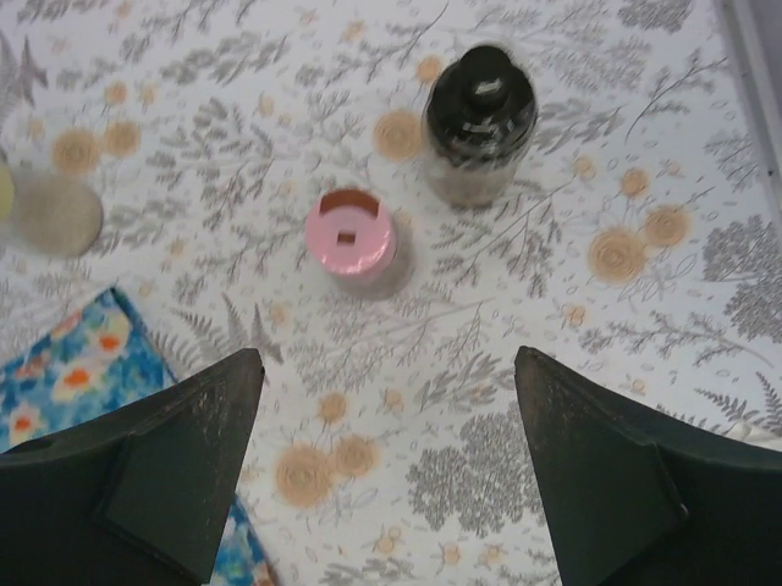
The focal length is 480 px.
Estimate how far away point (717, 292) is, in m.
0.336
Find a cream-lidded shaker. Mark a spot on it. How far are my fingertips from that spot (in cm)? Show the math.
Where the fingertips would meet: at (387, 360), depth ≈ 14.9 cm
Cream-lidded shaker: at (50, 213), depth ≈ 36.2 cm
Ahead = object depth − fingertip depth = 36.2 − 14.9 = 21.3 cm
Right of the fingertips ≈ -25.8 cm
Down from the fingertips ≈ -8.4 cm
Distance = √(ahead² + right² + down²) = √(21.3² + (-25.8)² + (-8.4)²) = 34.5 cm
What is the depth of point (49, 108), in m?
0.386
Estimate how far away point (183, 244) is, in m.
0.370
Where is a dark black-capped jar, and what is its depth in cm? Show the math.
Position in the image: (482, 109)
Edges: (425, 110), (530, 141)
Apparent size = √((530 − 425)² + (141 − 110)²) = 109 px
Real size ≈ 5.8 cm
Depth = focal length × real size / apparent size = 480 × 5.8 / 109 = 25.5 cm
